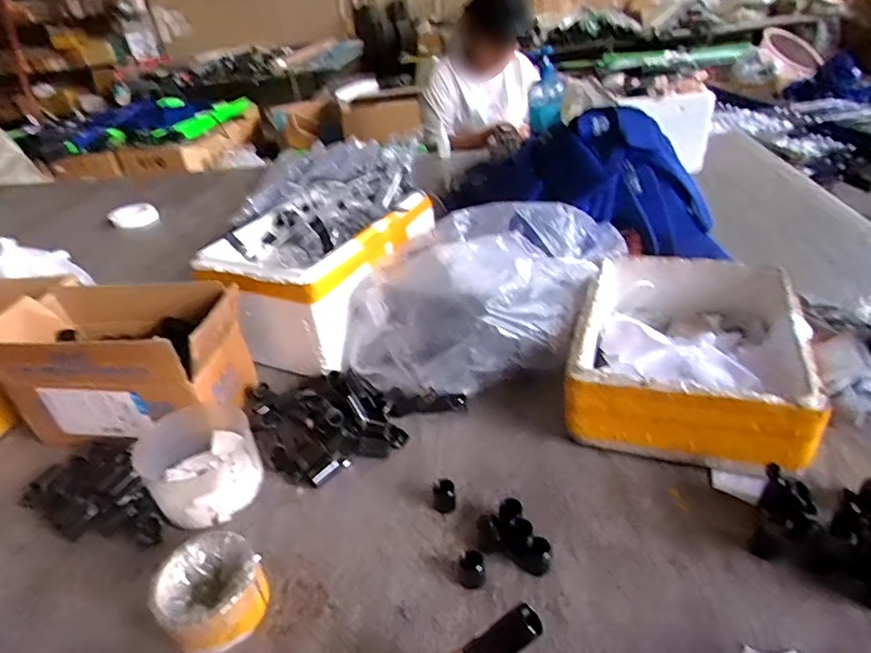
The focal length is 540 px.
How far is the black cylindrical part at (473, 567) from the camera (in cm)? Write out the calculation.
Edge pixels: (471, 549), (471, 589)
True size ≈ 3.6 cm
Size in the image = 589 - 549 = 40 px
Distance = focal length * true size / size in the image = 540 * 3.6 / 40 = 48.6 cm
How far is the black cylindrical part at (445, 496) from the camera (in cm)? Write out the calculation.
Edge pixels: (442, 478), (444, 514)
True size ≈ 3.7 cm
Size in the image = sqrt((444 - 442)^2 + (514 - 478)^2) = 36 px
Distance = focal length * true size / size in the image = 540 * 3.7 / 36 = 55.5 cm
